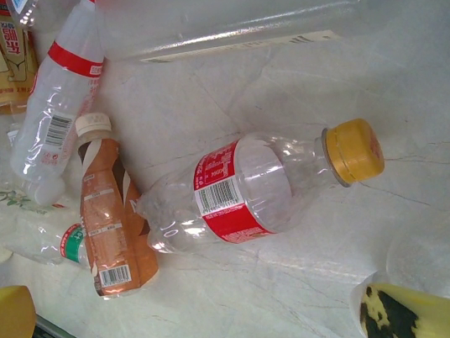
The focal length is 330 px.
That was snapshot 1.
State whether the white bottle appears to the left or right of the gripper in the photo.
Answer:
left
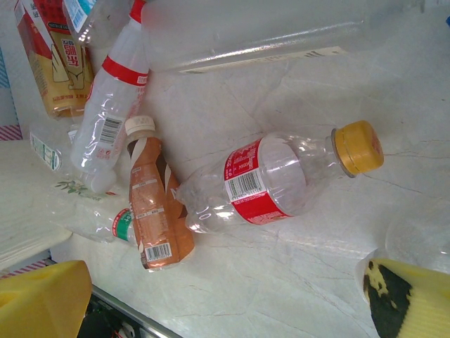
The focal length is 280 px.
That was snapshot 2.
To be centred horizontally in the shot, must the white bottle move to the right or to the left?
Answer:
right
